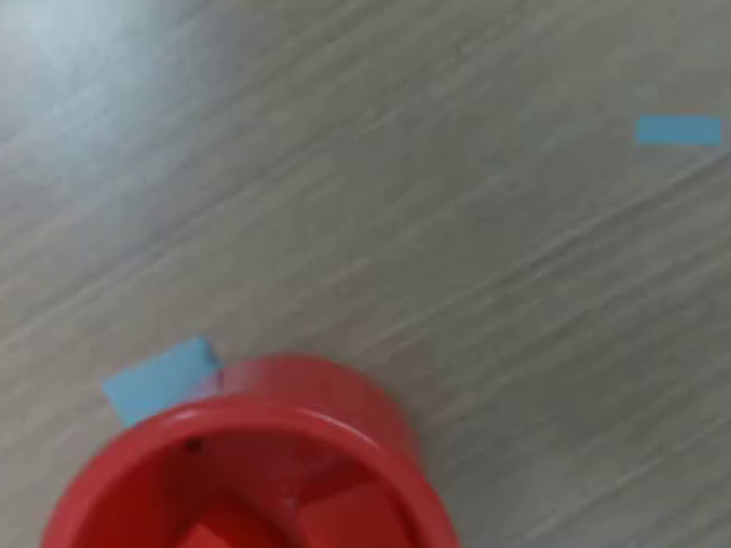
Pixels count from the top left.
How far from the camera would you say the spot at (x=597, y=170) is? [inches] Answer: About 11.1in.
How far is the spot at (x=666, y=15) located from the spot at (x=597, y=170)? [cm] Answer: About 4.4cm.
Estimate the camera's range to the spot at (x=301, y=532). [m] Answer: About 0.298m.
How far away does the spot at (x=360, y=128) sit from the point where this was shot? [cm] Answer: About 28.3cm.
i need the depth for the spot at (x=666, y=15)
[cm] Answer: About 27.5cm.
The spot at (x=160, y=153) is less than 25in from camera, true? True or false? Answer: True.
